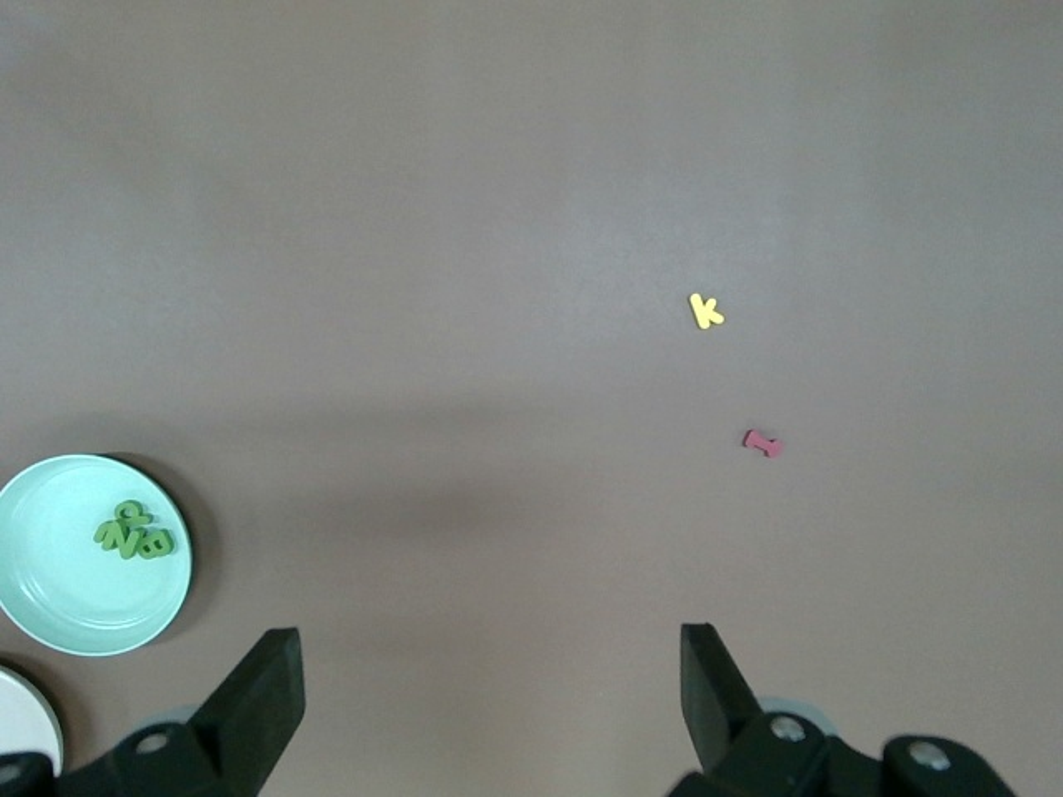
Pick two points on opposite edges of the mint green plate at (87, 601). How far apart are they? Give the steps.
Physical span: about 19.6 cm
Edges: (96, 457), (96, 655)
Span in the image = 655 - 457 = 198 px
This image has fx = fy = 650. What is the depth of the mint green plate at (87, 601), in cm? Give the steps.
Depth = focal length * physical span / span in the image = 650 * 19.6 / 198 = 64.3 cm
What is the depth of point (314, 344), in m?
0.606
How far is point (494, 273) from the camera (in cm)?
59.4
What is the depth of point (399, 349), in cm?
60.5
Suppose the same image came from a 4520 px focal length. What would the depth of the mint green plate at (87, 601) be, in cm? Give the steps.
Depth = focal length * physical span / span in the image = 4520 * 19.6 / 198 = 447.4 cm
